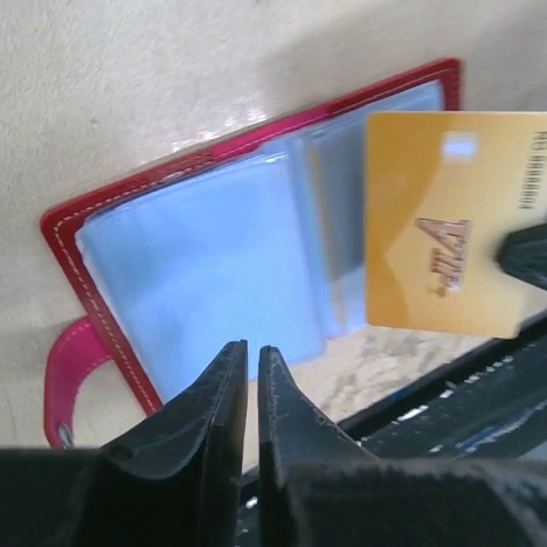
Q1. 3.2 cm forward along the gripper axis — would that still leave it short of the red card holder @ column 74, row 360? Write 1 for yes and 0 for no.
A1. 0

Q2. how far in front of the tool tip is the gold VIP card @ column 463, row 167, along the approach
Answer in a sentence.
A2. Counting only the direction the gripper points, the gold VIP card is ahead of the jaw tips by 4.1 cm.

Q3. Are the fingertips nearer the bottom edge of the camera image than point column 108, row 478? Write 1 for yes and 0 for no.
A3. 0.

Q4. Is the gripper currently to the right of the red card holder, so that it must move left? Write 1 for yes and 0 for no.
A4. 1

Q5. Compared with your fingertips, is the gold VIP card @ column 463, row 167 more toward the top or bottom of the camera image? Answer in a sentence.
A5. The gold VIP card @ column 463, row 167 is nearer the top of the camera image than the fingertips.

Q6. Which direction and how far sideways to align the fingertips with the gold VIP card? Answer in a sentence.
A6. The side-to-side move that centers the gripper on the gold VIP card is 6.2 cm right.

